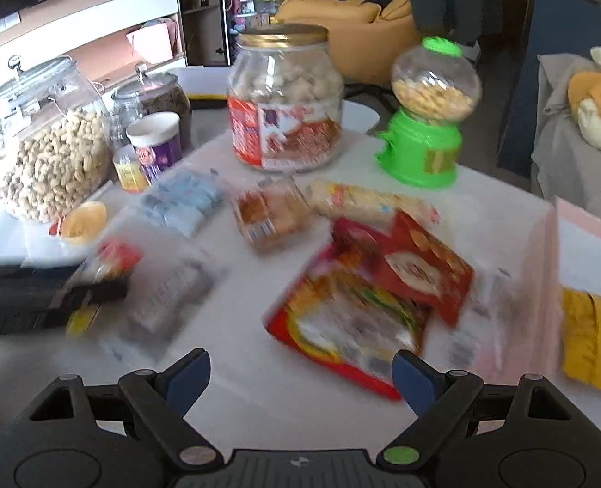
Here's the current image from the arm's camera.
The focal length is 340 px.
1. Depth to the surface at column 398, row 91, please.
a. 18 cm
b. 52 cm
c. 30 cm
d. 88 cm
c. 30 cm
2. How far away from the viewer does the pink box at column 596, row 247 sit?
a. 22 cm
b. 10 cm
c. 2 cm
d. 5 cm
a. 22 cm
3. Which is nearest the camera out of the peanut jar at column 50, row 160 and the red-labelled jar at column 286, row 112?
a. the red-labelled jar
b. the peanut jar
a. the red-labelled jar
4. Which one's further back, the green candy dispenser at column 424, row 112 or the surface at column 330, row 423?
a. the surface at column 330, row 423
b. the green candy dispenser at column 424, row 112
b. the green candy dispenser at column 424, row 112
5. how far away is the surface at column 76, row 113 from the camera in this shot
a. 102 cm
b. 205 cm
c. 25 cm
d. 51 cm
d. 51 cm
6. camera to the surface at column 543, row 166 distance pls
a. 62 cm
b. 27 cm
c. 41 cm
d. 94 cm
d. 94 cm
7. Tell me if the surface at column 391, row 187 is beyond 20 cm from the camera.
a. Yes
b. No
a. Yes
